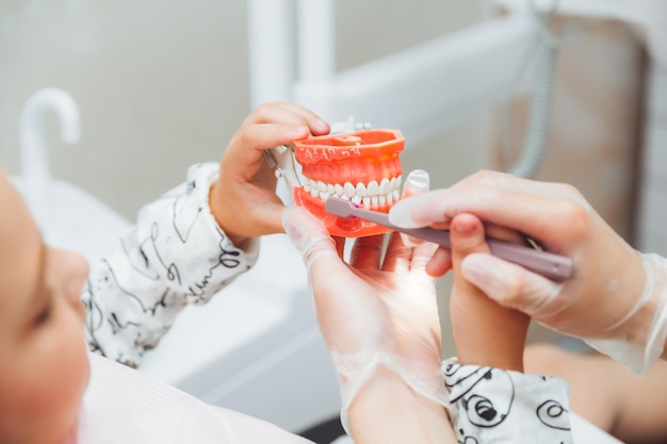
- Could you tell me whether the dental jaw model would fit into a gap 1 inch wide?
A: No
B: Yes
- A
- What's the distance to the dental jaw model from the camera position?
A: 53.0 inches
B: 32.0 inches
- B
